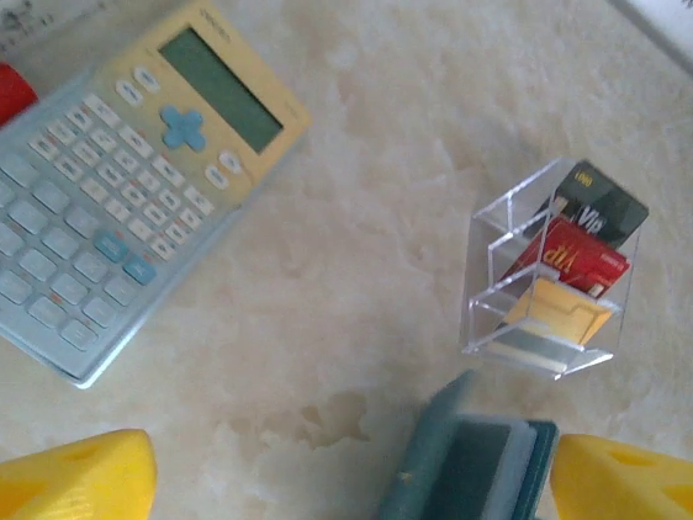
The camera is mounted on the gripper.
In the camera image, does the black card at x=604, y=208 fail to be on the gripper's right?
no
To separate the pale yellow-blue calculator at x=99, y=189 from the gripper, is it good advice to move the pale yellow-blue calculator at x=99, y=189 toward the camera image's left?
yes
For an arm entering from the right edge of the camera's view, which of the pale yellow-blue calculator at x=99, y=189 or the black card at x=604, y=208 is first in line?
the black card
